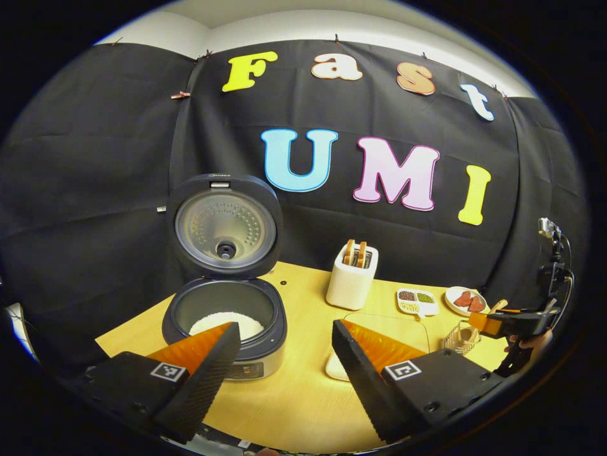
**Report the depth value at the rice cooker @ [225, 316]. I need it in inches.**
16 inches

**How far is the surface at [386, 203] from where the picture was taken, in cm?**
77 centimeters

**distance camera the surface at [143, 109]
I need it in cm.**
55 centimeters

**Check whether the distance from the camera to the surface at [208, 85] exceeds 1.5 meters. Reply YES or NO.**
NO

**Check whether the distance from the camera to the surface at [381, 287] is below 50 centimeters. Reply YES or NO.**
NO

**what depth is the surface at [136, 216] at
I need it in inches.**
27 inches

